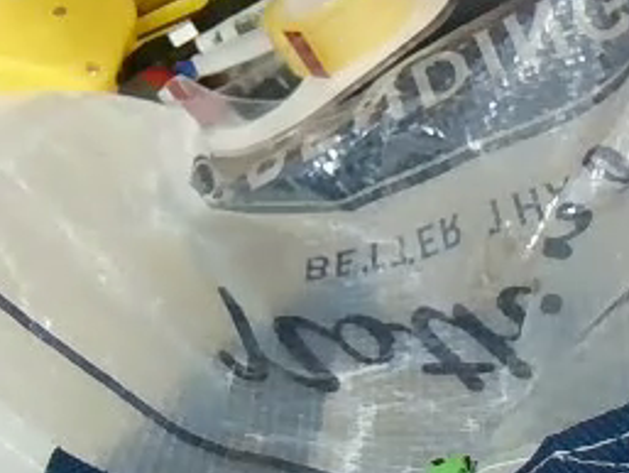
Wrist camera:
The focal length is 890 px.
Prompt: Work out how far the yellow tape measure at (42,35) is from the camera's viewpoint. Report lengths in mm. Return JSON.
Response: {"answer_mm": 294}

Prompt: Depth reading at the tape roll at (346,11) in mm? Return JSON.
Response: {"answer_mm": 259}

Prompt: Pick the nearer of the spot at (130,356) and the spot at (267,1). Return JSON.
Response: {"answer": "spot at (130,356)"}

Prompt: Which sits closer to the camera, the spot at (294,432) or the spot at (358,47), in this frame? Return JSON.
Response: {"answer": "spot at (294,432)"}

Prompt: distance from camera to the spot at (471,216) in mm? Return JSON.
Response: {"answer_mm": 200}

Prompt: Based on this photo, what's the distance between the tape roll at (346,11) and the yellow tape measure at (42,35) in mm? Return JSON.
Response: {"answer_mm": 109}

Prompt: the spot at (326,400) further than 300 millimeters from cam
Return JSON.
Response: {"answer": false}

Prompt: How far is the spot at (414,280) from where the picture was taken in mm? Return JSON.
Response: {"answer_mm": 202}

